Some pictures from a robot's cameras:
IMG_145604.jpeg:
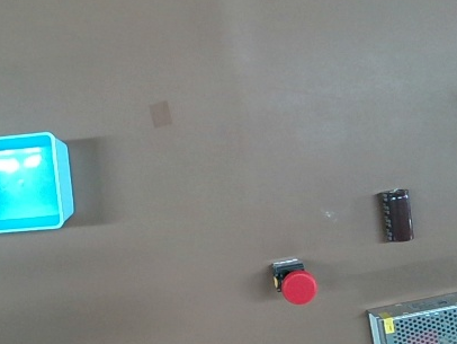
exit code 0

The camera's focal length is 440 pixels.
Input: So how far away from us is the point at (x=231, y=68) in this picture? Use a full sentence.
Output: From the lens, the point at (x=231, y=68) is about 55.5 cm away.
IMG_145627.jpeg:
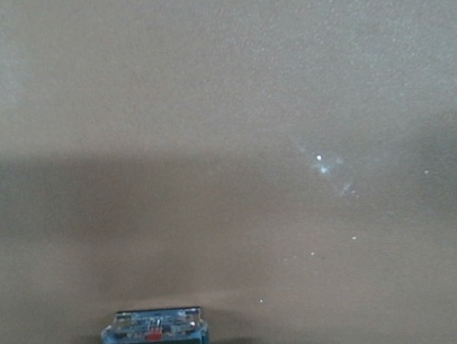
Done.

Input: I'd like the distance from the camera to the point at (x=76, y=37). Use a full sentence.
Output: From the look of it, the point at (x=76, y=37) is 14.7 cm from the camera.
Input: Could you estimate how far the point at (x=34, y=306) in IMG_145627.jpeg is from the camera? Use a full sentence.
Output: The picture puts the point at (x=34, y=306) in IMG_145627.jpeg at a depth of 15.7 cm.
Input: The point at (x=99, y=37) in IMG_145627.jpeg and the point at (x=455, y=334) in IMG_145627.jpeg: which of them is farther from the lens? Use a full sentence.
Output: Looking at the point at (x=99, y=37) in IMG_145627.jpeg and the point at (x=455, y=334) in IMG_145627.jpeg, the one further back is the point at (x=455, y=334) in IMG_145627.jpeg.
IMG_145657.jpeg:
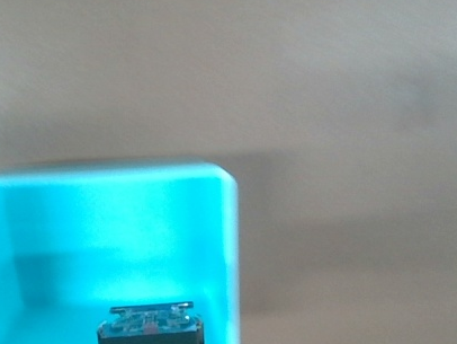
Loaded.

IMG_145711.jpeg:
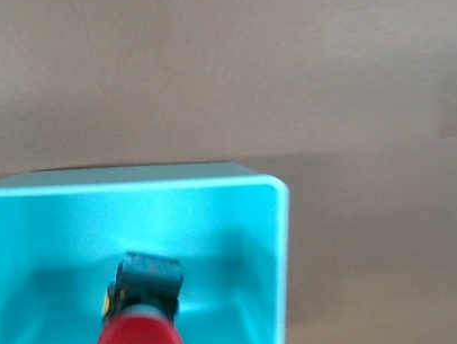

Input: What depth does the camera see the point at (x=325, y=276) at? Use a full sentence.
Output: The distance between the lens and the point at (x=325, y=276) is 27.7 cm.
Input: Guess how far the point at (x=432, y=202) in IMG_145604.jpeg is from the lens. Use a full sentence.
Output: The camera sees the point at (x=432, y=202) in IMG_145604.jpeg at a depth of 57.6 cm.
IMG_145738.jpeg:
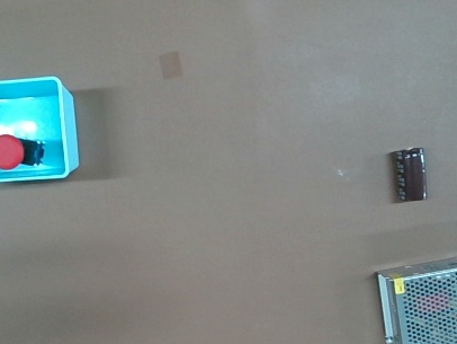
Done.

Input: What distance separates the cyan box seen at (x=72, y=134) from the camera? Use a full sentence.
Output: The picture puts the cyan box seen at (x=72, y=134) at a depth of 50.0 cm.
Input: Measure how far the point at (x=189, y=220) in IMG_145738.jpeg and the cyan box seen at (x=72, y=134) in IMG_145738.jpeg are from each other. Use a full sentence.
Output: The actual distance between the point at (x=189, y=220) in IMG_145738.jpeg and the cyan box seen at (x=72, y=134) in IMG_145738.jpeg is close to 17.6 cm.
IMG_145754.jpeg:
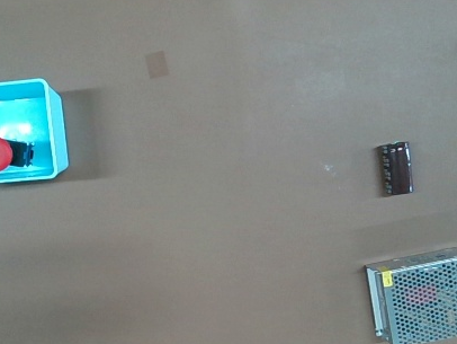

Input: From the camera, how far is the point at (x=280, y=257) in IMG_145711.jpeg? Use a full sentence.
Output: In camera coordinates, the point at (x=280, y=257) in IMG_145711.jpeg has a depth of 19.3 cm.
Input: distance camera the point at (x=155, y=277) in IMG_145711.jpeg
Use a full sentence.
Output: The point at (x=155, y=277) in IMG_145711.jpeg has a depth from the camera of 22.7 cm.
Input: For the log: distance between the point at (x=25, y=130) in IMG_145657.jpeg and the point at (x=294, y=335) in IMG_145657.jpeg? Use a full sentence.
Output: Measured point to point, the point at (x=25, y=130) in IMG_145657.jpeg and the point at (x=294, y=335) in IMG_145657.jpeg are 22.1 cm apart.
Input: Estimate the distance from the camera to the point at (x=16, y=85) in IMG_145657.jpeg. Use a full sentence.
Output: The point at (x=16, y=85) in IMG_145657.jpeg lies at roughly 24.7 cm from the camera.
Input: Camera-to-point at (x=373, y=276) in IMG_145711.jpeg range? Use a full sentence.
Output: The point at (x=373, y=276) in IMG_145711.jpeg appears at a camera distance of 28.1 cm.
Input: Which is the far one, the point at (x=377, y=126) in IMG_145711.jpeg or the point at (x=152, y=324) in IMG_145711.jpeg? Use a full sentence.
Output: Between the point at (x=152, y=324) in IMG_145711.jpeg and the point at (x=377, y=126) in IMG_145711.jpeg, the one that lies farther from the camera is the point at (x=377, y=126) in IMG_145711.jpeg.
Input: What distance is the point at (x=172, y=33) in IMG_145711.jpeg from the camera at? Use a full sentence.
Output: The depth of the point at (x=172, y=33) in IMG_145711.jpeg is 23.5 cm.
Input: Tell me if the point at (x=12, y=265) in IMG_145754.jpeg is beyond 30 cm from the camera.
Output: yes
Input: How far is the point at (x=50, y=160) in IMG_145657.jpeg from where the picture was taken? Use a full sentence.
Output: The distance between the lens and the point at (x=50, y=160) in IMG_145657.jpeg is 25.7 cm.
